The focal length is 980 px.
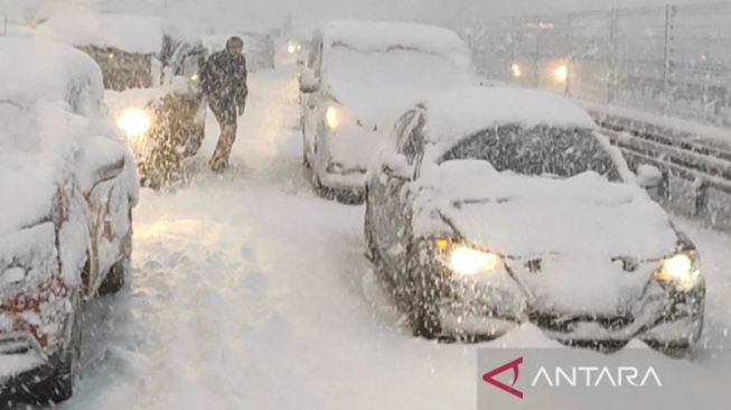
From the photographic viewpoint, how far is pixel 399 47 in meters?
12.4

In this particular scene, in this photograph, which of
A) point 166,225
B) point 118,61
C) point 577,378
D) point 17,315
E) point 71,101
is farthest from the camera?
point 118,61

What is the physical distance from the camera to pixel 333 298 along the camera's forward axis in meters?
7.11

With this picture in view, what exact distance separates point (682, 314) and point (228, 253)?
3.99 meters

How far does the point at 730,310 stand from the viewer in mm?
7059

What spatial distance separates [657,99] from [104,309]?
1264 cm

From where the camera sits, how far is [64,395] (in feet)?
16.1

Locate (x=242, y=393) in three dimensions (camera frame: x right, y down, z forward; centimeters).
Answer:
(-65, 100, 520)

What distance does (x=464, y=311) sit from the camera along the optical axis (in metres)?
5.66

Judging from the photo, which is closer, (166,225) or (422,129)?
(422,129)

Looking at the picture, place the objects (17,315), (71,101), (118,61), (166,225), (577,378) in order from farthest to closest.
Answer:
(118,61) > (166,225) > (71,101) > (577,378) > (17,315)

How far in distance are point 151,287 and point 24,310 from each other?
2678 millimetres

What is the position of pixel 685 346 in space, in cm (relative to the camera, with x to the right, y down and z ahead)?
(188, 83, 575)

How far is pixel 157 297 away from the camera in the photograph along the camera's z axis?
697cm

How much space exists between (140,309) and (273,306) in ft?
2.97

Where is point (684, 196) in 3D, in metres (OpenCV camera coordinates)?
(3.90, -0.10, 12.00)

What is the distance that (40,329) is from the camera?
4.59 m

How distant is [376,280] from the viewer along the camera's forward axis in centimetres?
765

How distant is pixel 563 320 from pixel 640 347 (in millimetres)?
515

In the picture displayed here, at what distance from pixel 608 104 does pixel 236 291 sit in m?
11.1

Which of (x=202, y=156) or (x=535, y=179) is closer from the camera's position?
(x=535, y=179)

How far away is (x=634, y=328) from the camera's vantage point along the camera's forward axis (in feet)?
18.0
